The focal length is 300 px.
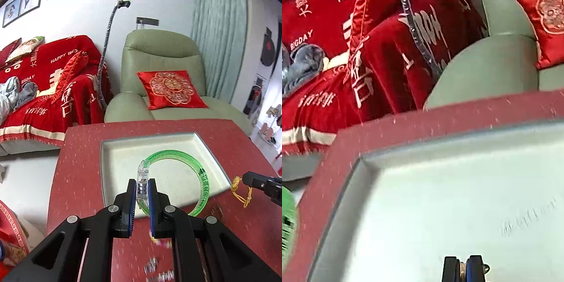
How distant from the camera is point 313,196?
463 mm

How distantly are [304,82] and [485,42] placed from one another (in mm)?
900

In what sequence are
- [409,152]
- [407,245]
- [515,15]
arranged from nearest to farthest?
[407,245] → [409,152] → [515,15]

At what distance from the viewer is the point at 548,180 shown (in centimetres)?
29.6

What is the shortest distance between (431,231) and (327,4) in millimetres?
1455

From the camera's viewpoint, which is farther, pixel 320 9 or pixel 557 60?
pixel 320 9

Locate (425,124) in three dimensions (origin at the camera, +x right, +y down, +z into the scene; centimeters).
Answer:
(0.4, -2.6, 48.2)

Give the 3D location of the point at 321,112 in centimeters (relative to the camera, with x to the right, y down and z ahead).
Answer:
(-37.2, -11.3, 104.0)

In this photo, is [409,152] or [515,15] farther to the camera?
[515,15]

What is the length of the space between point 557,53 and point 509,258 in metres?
0.590

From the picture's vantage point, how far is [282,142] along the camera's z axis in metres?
1.142

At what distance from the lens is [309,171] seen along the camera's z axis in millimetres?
1296

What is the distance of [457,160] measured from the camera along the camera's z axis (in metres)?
0.380

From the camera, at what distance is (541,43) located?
2.367 feet

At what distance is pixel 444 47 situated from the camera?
1082mm

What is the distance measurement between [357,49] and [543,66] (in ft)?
1.682

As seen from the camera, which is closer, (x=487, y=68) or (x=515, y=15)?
(x=487, y=68)

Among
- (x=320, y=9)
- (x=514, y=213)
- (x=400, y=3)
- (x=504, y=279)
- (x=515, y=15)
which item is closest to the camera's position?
(x=504, y=279)

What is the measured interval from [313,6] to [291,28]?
19.2 cm

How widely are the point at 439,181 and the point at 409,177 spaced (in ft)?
0.165

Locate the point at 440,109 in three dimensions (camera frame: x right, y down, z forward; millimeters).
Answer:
(29, -55, 503)

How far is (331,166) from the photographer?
51.0 centimetres

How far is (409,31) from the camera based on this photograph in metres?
0.835
